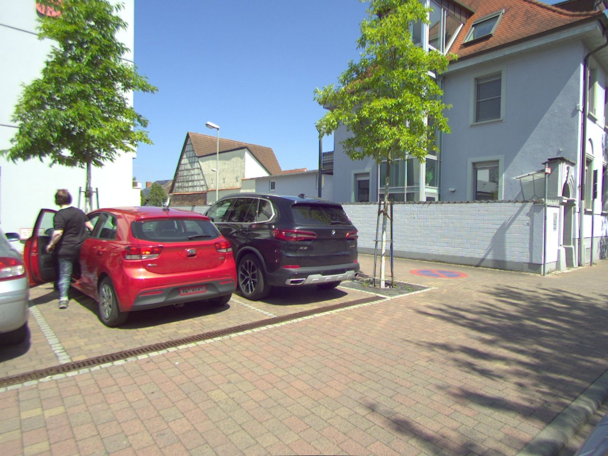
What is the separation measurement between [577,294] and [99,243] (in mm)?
8645

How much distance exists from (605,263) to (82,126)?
50.8ft

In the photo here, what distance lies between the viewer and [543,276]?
944 cm

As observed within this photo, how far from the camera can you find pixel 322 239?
619 centimetres

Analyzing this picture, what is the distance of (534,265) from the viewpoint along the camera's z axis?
10.1 meters

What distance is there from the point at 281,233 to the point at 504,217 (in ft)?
25.6

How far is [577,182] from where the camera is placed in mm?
11611

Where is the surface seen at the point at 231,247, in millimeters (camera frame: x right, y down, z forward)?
(-1081, 281, 5688)

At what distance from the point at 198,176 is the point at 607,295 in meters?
45.8

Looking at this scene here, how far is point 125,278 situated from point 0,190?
9382 mm

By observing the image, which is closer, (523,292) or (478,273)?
(523,292)

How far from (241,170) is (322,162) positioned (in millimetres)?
21164

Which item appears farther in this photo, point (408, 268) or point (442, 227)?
point (442, 227)

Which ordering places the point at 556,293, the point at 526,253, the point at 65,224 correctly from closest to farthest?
the point at 65,224, the point at 556,293, the point at 526,253

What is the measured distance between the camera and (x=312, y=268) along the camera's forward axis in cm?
590

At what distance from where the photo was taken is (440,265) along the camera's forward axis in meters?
11.1

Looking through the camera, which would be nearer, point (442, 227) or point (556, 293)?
point (556, 293)

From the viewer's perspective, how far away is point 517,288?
763cm

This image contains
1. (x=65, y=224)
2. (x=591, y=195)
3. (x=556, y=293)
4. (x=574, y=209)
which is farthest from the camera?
(x=591, y=195)

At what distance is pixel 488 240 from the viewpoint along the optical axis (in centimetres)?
1106

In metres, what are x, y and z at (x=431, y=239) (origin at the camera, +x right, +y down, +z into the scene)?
(4.26, 0.39, 12.40)

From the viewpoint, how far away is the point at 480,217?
11.2 meters

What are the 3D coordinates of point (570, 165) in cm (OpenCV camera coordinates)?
(806, -182, 1110)
